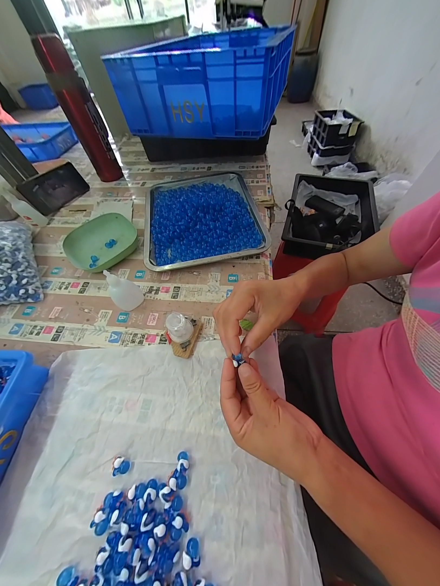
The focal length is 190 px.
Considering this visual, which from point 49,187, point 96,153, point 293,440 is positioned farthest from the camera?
point 96,153

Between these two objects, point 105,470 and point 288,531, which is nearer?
point 288,531

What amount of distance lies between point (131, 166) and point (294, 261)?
2.294 ft

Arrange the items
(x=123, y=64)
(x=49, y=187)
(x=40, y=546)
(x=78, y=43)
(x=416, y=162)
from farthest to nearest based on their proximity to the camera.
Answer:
(x=416, y=162) → (x=78, y=43) → (x=49, y=187) → (x=123, y=64) → (x=40, y=546)

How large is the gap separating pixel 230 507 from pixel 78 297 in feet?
1.31

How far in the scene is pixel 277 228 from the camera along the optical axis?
1445 millimetres

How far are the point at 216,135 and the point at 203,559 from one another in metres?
0.74

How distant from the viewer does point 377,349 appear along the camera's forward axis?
0.32 m

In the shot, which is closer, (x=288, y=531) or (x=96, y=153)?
(x=288, y=531)

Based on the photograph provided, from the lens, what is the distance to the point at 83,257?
0.41m

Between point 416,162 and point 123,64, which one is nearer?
point 123,64

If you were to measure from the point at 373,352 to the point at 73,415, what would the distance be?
0.47 m

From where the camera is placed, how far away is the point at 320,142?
1711 mm

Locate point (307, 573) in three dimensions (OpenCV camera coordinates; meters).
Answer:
(0.086, 0.274, 0.186)

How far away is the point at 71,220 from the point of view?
0.50 m

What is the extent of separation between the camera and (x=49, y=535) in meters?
0.21

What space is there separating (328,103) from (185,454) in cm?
295.9

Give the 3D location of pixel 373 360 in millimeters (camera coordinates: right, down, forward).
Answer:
(250, 109, 309)

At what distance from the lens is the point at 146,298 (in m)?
0.36

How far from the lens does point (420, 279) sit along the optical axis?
240 mm

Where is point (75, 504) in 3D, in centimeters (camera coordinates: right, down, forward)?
(-16.6, 24.2, 21.8)

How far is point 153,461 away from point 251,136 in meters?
0.65

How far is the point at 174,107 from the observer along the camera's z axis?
47.5 centimetres
